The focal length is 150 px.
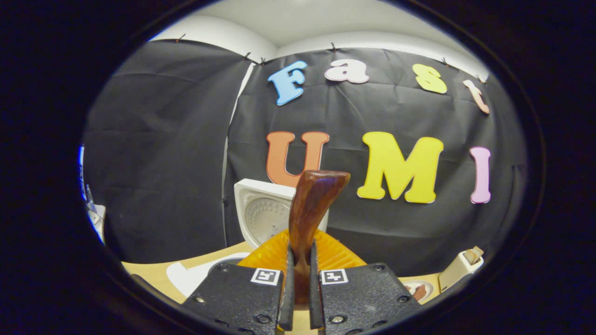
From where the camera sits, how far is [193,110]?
631 mm

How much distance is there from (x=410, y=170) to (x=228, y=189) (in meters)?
0.919

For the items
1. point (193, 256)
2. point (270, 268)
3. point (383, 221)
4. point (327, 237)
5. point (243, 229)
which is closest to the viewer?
point (270, 268)

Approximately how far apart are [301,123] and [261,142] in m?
0.239

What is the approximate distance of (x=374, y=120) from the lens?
0.534 metres

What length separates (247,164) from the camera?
0.757m

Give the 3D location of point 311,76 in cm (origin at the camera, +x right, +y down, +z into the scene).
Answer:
(6.8, -60.1, 67.9)

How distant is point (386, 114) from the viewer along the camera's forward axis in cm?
51.3

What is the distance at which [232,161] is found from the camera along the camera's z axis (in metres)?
0.791

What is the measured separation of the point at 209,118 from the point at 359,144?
0.814 metres

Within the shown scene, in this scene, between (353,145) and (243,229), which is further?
(353,145)

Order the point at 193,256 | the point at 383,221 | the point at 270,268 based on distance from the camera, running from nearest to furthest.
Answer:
the point at 270,268, the point at 383,221, the point at 193,256

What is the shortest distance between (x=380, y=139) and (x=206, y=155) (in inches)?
34.26

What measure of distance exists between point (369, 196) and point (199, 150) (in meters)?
0.875

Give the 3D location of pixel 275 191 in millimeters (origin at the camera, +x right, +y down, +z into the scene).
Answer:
(-42, 44, 268)

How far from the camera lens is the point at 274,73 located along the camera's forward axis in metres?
0.782

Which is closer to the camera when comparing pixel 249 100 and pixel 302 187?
pixel 302 187

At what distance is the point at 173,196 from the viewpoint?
22.88 inches

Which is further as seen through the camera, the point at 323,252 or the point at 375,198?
the point at 375,198

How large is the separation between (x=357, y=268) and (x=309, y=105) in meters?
0.741

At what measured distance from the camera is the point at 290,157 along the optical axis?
68.1 centimetres

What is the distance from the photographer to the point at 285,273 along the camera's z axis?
0.067m

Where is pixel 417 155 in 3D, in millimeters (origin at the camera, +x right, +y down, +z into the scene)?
(471, -70, 453)
